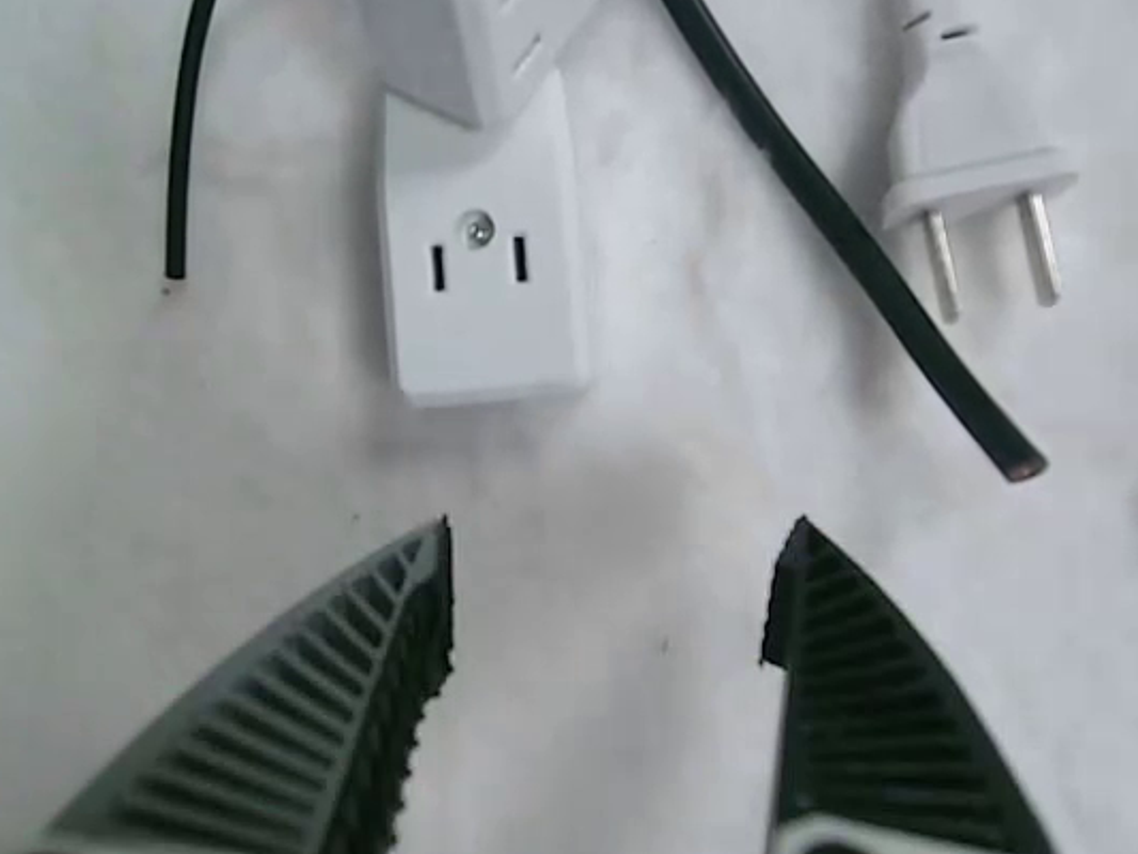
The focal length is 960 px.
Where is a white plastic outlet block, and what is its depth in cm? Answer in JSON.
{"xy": [481, 289], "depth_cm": 13.6}
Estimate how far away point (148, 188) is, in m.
0.175
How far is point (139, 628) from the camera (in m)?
0.172
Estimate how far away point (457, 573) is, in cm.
15.6
